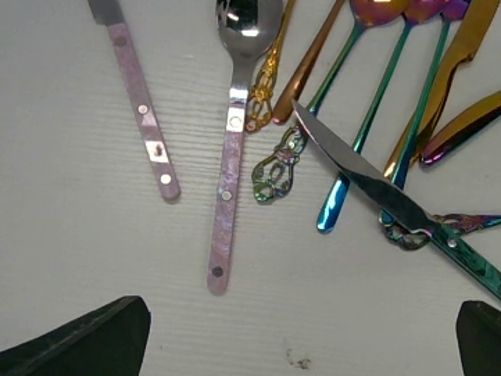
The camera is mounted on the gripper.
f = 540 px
**Question:** how far left or right do the fingers have to go to be in line with the silver spoon near column 249, row 0
[cm]
**Answer:** 4.0 to the left

**Question:** From the tips of the fingers, how far forward along the approach axis is the blue-green knife near column 350, row 163, in cm? Number only.
**Answer:** 17.7

**Question:** The gripper needs to line up with the blue-green knife near column 350, row 163; what side-to-side move does that take, in cm?
**Answer:** 2.2 to the right

**Question:** Would moving the gripper 12 cm in its pointing direction leave it still before the silver spoon near column 249, row 0? Reply YES or NO.
**Answer:** YES

